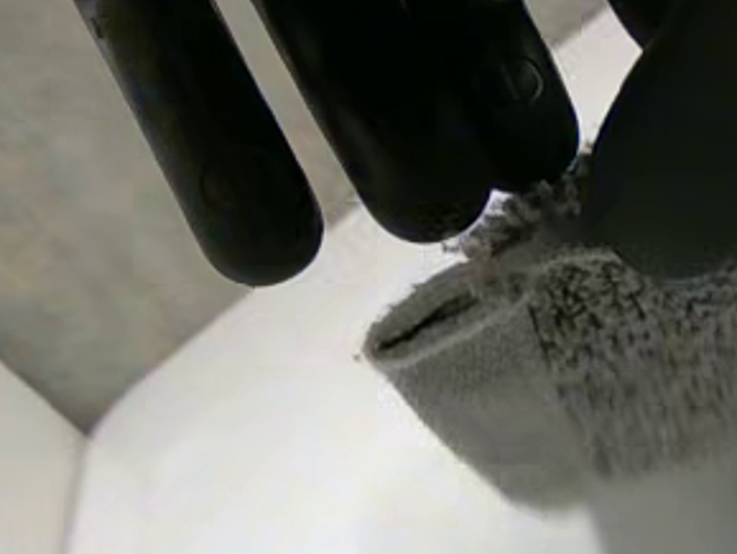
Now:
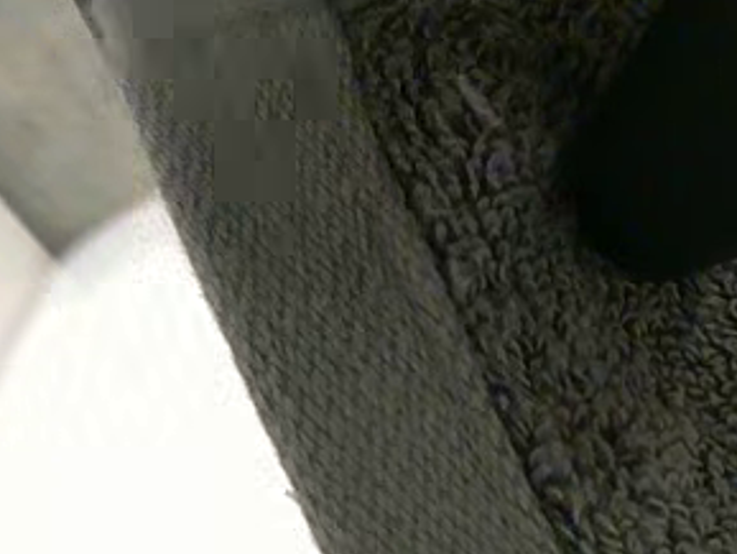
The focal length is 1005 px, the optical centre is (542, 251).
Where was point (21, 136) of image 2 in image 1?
[41, 326]
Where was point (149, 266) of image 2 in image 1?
[191, 434]
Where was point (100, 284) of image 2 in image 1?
[145, 455]
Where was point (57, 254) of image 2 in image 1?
[87, 430]
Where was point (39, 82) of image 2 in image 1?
[52, 275]
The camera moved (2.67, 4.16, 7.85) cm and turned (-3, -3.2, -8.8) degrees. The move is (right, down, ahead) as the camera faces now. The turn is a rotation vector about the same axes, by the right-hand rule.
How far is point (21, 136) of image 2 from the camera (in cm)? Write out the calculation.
In image 1: (41, 326)
Lens distortion: small
Corrected for the turn = (41, 326) rotated by (3, 3.2, 8.8) degrees = (108, 201)
Parallax in x = 108 - 21 = 87 px
Pixels from centre = 108 - 542 = -434 px
Depth = (focal length * move right - pixels from centre * move ahead) / parallax = (1005 * 2.67 - (-434) * 7.85) / 87 = (2683.35 - (-3406.9)) / 87 = 6090.25 / 87 = 70.0 cm
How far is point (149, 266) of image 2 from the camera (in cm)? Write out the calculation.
In image 1: (191, 434)
Lens distortion: small
Corrected for the turn = (191, 434) rotated by (3, 3.2, 8.8) degrees = (236, 327)
Parallax in x = 236 - 149 = 87 px
Pixels from centre = 236 - 542 = -306 px
Depth = (focal length * move right - pixels from centre * move ahead) / parallax = (1005 * 2.67 - (-306) * 7.85) / 87 = (2683.35 - (-2402.1)) / 87 = 5085.45 / 87 = 58.5 cm
